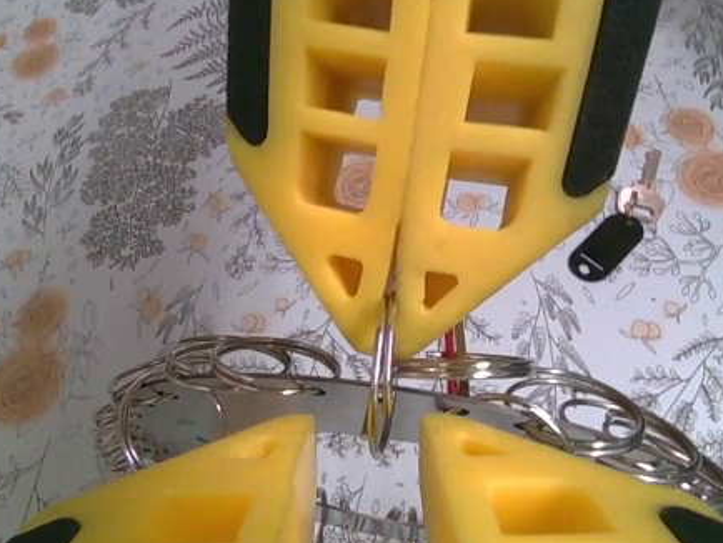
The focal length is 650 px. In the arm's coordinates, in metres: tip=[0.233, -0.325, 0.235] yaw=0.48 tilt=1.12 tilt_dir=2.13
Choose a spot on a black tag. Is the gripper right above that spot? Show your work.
Black tag: pixel (605, 247)
Going straight down, the gripper lands: below the picture
Offset right in the picture: about 0.096 m
Offset up in the picture: about 0.165 m
Picture right, in the arm's axes = (cos(yaw), sin(yaw)) = (cos(0.48), sin(0.48)) = (0.887, 0.462)
Picture up, in the arm's axes = (-sin(yaw), cos(yaw)) = (-0.462, 0.887)
Move = offset right * picture right + offset up * picture up = 0.096 * (0.887, 0.462) + 0.165 * (-0.462, 0.887) = (0.009, 0.191) m
Goal = tip + move = (0.233, -0.325) + (0.009, 0.191) = (0.242, -0.134) m
Length of the move = sqrt(0.009^2 + 0.191^2) = 0.191 m
Lined up (within 0.02 m)? 0.191 >= 0.02, so no
